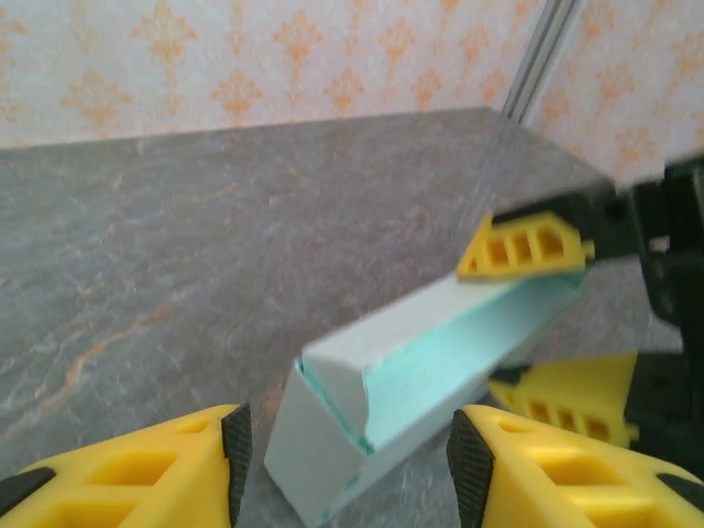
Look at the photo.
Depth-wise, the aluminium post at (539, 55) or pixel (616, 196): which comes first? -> Going with pixel (616, 196).
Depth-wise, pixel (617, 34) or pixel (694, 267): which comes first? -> Going with pixel (694, 267).
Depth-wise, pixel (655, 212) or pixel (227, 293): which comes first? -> Going with pixel (655, 212).
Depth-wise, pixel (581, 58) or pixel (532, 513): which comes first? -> Going with pixel (532, 513).
